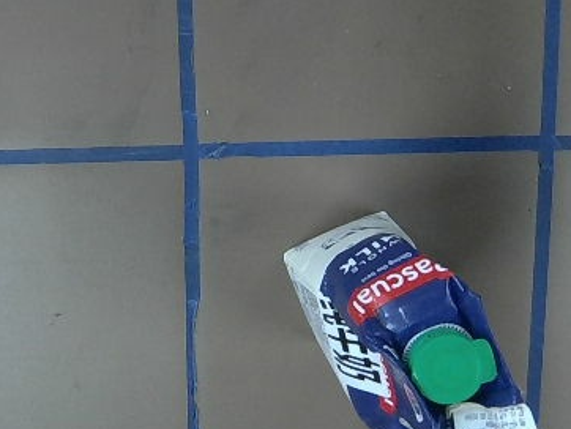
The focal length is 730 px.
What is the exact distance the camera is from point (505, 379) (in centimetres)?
32.5

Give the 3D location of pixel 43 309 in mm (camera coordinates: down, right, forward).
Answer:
(66, -166, 488)

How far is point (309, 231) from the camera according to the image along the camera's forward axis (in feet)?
1.644

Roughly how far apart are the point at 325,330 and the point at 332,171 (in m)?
0.125

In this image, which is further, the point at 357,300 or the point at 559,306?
the point at 559,306

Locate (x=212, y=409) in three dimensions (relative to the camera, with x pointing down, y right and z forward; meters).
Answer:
(0.137, -0.052, 0.515)

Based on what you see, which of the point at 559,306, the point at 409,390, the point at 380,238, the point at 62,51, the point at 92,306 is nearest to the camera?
the point at 409,390

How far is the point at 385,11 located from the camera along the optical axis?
0.481m

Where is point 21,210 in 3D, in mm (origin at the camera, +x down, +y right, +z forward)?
(-2, -177, 474)

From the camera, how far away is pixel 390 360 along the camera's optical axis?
32.7 cm

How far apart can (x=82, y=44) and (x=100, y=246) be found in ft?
0.442

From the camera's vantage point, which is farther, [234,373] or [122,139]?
[234,373]

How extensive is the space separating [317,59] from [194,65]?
0.081 m

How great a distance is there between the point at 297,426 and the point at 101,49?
294 mm

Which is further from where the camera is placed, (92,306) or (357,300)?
(92,306)

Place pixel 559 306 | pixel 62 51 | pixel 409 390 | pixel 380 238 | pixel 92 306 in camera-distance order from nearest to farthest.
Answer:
pixel 409 390 → pixel 380 238 → pixel 62 51 → pixel 92 306 → pixel 559 306

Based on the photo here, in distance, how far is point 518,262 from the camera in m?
0.523

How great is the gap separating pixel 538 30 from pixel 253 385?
0.307 m

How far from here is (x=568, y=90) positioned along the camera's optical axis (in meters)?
0.505

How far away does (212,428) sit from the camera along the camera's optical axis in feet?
1.699

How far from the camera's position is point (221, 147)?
483 mm

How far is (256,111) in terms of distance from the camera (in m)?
0.482

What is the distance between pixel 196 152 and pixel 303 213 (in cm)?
8.4
